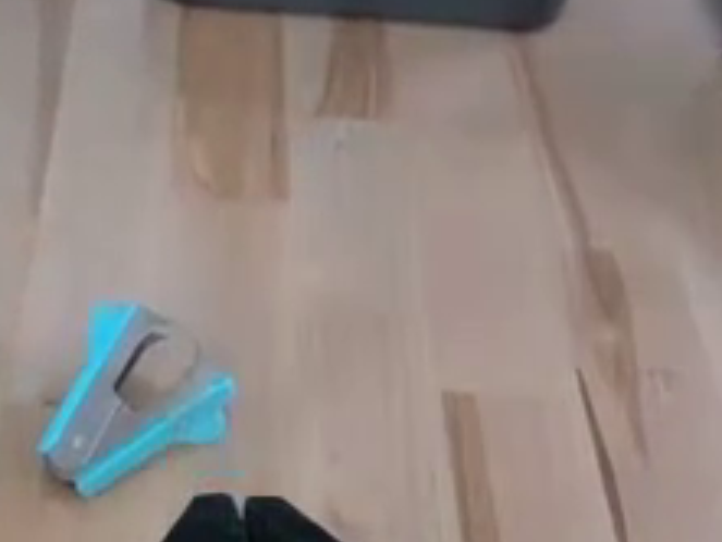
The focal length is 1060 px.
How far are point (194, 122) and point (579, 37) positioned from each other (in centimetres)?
17.2

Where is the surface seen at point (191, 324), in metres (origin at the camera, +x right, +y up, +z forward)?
(-0.054, -0.017, 0.335)

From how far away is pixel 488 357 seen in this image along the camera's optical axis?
0.346 meters

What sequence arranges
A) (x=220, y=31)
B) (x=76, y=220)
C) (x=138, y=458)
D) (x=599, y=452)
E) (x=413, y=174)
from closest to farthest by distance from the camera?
(x=138, y=458) < (x=599, y=452) < (x=76, y=220) < (x=413, y=174) < (x=220, y=31)

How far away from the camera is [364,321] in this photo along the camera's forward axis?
1.142 ft

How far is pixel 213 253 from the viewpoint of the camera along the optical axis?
35.8 cm

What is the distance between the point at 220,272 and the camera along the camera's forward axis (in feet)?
1.157

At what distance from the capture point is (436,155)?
41.1cm

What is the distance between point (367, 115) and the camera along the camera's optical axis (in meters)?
0.421

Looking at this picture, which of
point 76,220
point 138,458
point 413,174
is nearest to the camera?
point 138,458

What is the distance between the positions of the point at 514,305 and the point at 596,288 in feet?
0.098

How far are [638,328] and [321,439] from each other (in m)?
0.116

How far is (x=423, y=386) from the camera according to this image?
13.13 inches

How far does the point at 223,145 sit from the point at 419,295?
0.095 m

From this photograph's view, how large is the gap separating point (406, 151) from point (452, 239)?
0.151 feet

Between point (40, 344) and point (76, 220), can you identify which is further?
point (76, 220)

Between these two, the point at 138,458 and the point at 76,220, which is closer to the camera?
the point at 138,458

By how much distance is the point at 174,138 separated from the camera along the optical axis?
1.296 ft

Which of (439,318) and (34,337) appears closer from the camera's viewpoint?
(34,337)

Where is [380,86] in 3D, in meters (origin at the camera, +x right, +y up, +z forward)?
(0.005, 0.071, 0.435)

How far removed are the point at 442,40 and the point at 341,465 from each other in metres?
0.217

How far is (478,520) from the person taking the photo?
0.303m

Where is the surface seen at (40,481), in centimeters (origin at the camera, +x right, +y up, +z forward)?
(-8.9, -5.9, 28.6)
